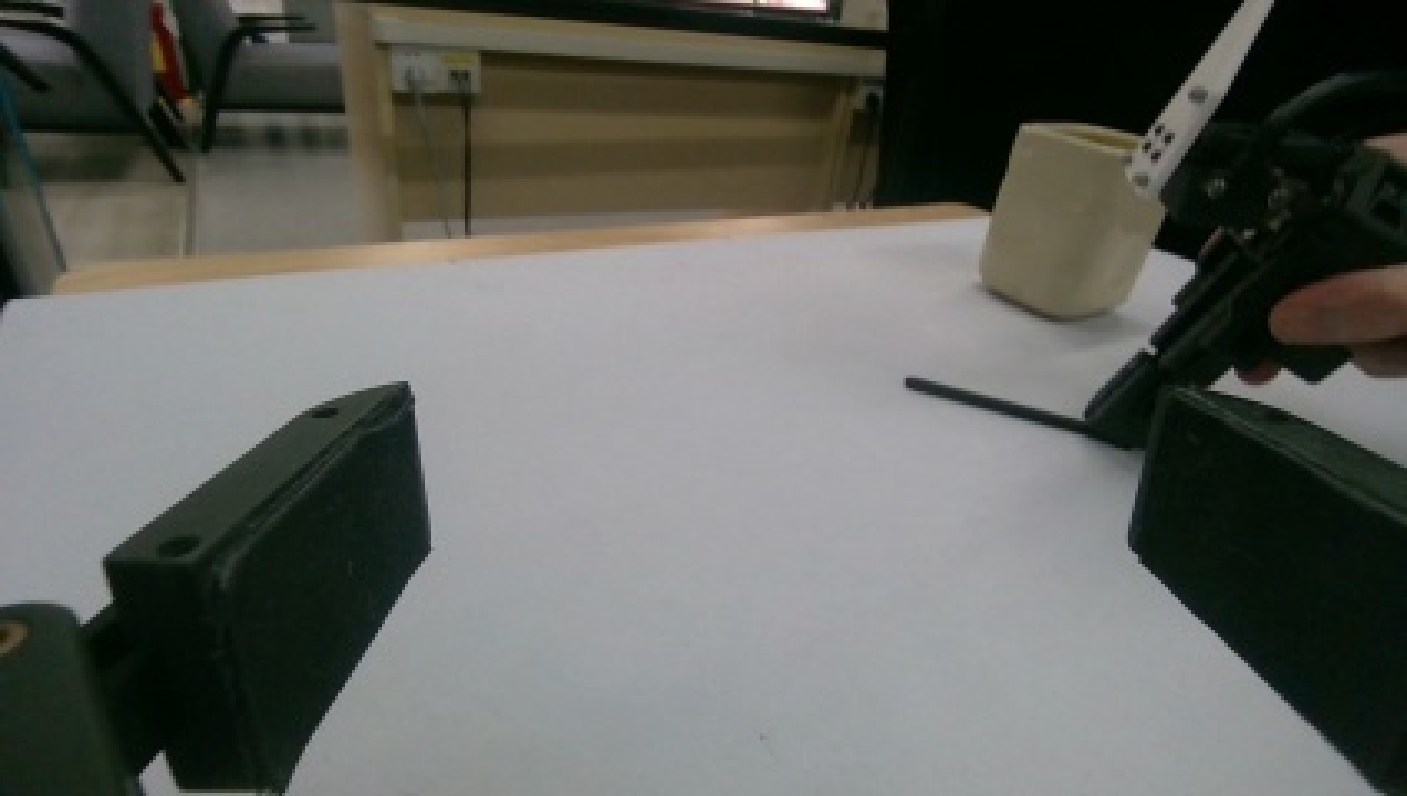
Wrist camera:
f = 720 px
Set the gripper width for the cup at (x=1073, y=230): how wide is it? approximately 9.4 cm
